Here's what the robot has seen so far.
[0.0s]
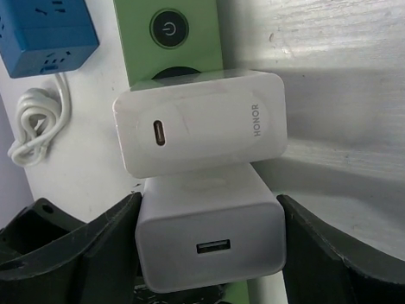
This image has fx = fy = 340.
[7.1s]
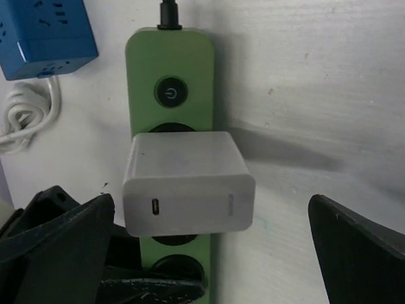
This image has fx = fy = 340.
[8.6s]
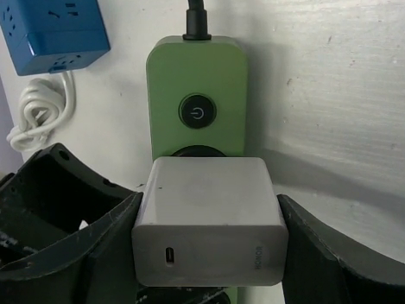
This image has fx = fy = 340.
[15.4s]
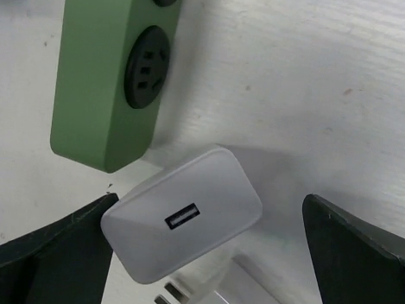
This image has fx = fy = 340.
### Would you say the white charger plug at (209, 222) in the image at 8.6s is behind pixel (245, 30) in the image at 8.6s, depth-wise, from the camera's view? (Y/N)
N

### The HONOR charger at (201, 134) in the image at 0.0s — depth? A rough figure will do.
11 cm

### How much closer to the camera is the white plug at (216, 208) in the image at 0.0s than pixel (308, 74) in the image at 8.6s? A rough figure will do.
4 cm

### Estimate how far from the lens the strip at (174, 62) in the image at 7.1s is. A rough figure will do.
17 cm

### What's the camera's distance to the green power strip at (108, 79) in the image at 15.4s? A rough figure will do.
13 cm

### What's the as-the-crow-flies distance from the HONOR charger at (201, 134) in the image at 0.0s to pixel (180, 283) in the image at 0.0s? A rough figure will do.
5 cm

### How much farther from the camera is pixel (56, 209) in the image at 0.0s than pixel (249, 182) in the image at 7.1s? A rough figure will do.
8 cm

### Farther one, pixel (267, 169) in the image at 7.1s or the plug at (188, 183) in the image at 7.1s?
Pixel (267, 169) in the image at 7.1s

